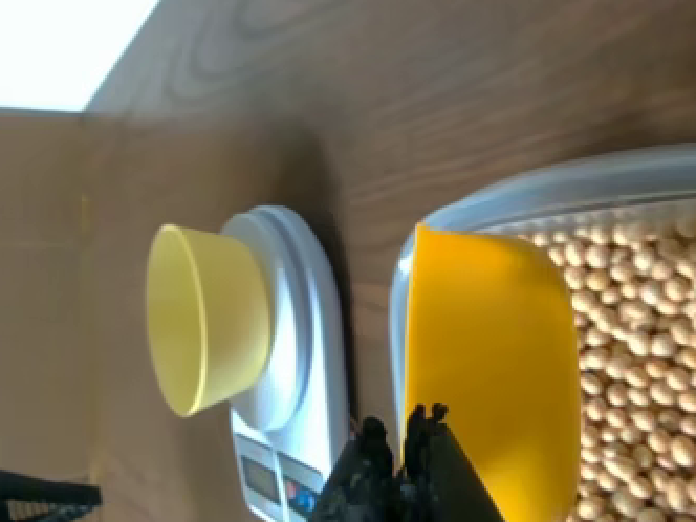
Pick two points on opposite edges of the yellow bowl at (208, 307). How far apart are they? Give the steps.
Real size ≈ 10.1 cm
Edge pixels: (208, 233), (208, 405)
Size in pixels = 405 − 233 = 172 px
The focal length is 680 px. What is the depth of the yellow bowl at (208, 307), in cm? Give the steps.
Depth = focal length × real size / size in pixels = 680 × 10.1 / 172 = 39.9 cm
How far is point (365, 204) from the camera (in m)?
0.387
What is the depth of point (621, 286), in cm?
18.7
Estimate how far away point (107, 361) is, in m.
0.999
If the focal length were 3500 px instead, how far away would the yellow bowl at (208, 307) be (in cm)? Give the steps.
Depth = focal length × real size / size in pixels = 3500 × 10.1 / 172 = 205.5 cm
